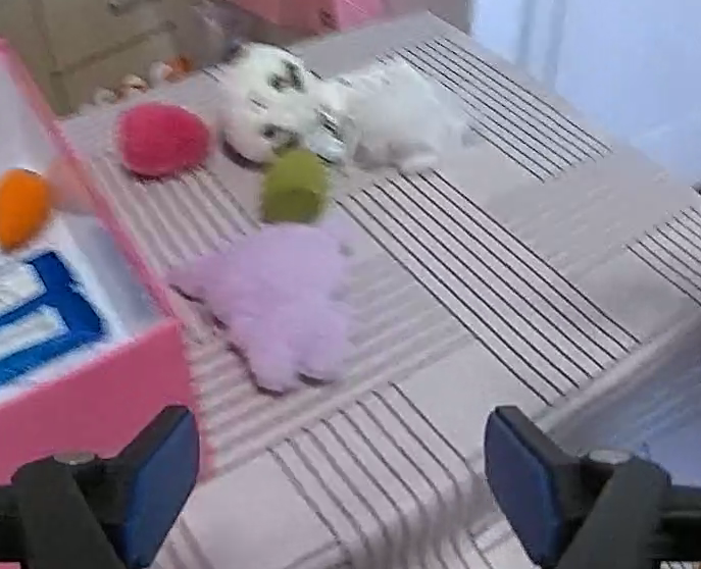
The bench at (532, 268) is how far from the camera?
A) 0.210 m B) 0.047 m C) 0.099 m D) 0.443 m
D)
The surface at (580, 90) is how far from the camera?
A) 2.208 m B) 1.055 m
B)
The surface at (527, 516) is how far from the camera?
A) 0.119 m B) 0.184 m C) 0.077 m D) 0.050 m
A)
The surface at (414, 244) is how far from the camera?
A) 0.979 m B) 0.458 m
B)
